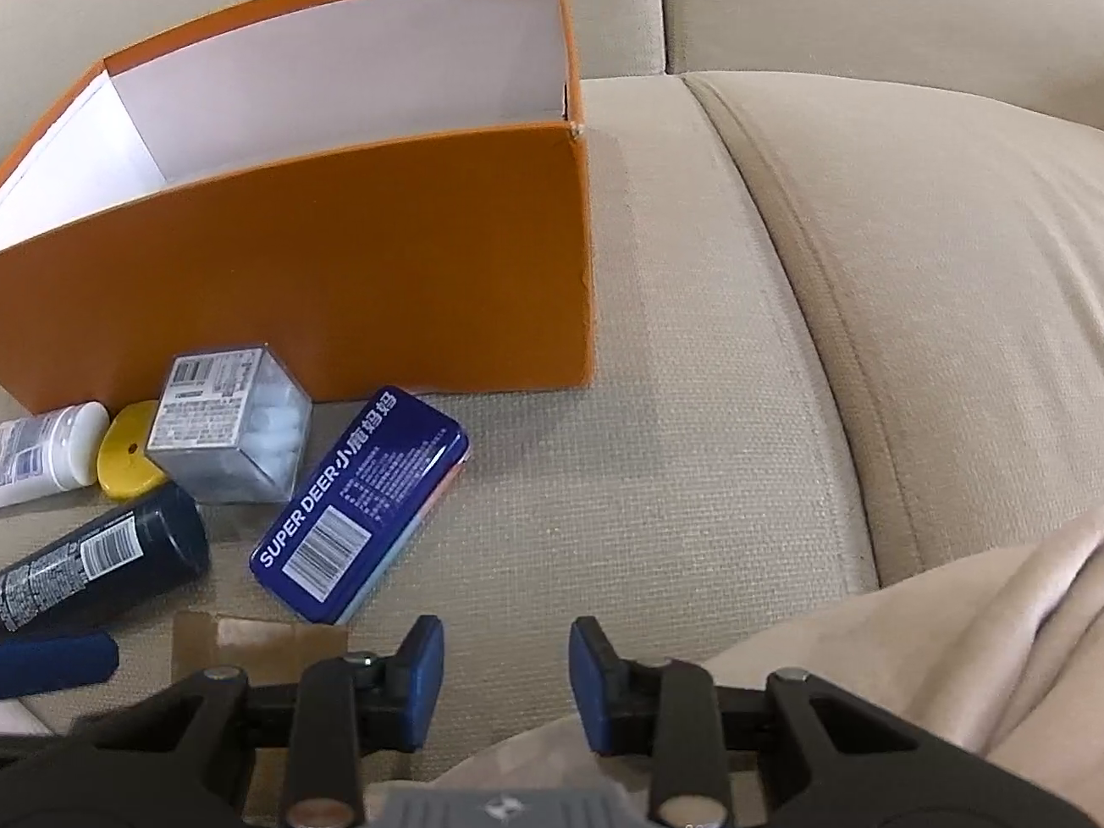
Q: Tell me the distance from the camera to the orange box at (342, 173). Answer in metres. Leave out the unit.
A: 0.146
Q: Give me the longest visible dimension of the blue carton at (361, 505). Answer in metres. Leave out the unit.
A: 0.086
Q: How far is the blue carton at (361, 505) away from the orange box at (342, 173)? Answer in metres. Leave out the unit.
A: 0.109
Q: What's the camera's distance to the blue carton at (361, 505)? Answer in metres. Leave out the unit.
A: 0.209
